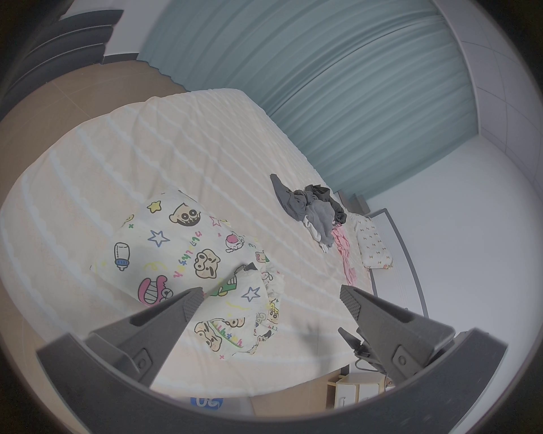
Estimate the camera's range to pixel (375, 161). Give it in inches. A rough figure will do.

58 inches

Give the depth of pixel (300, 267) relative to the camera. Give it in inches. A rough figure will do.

18 inches

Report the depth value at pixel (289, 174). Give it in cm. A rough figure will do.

74 centimetres

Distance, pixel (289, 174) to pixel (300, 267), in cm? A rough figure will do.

47 centimetres

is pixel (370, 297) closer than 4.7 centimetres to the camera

no

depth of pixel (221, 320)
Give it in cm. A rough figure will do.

18 centimetres

